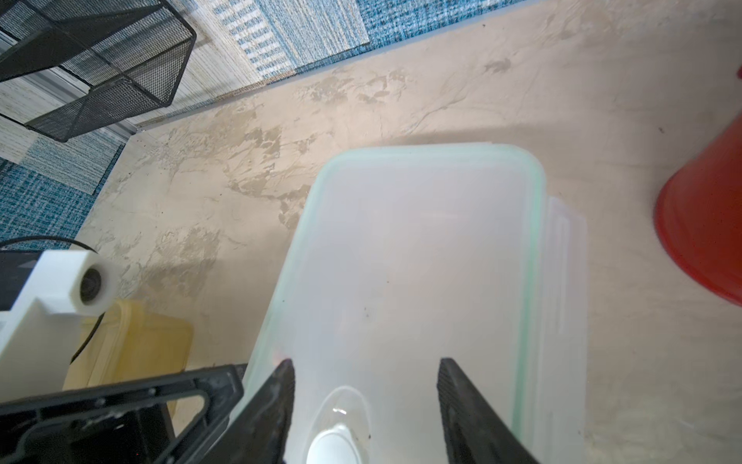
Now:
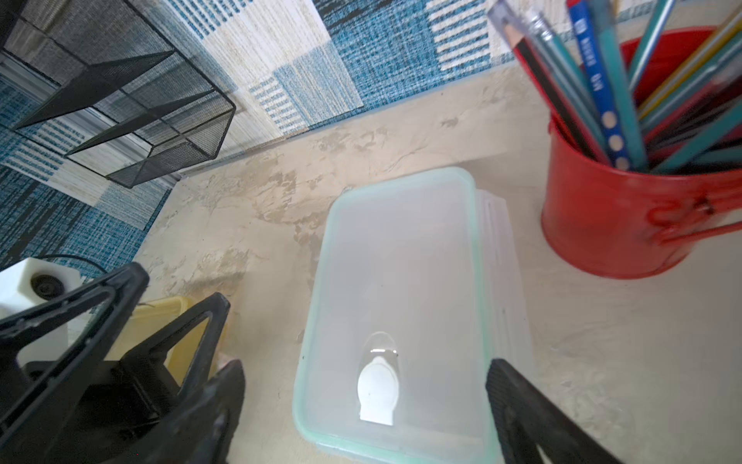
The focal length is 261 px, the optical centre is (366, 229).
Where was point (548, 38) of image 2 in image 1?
out of view
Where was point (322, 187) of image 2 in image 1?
[316, 151]
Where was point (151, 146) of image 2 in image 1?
[89, 87]
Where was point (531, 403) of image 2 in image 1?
on the gripper
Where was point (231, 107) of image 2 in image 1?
[189, 34]
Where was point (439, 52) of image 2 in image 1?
out of view
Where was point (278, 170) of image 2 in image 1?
[256, 126]
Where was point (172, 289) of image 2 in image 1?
[125, 275]
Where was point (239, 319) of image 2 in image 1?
[208, 323]
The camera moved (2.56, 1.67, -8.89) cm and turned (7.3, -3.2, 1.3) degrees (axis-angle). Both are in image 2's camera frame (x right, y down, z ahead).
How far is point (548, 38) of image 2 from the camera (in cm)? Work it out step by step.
In image 1: out of view, so can't triangulate
Estimated depth ≈ 13.8 cm
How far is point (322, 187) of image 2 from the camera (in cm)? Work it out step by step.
In image 1: (316, 151)
Lens distortion: small
Corrected for the turn = (316, 151) rotated by (-7.3, 3.2, -1.3) degrees = (331, 188)
Shift in x = 331 - 322 = 9 px, too small to triangulate
Estimated depth ≈ 41.0 cm
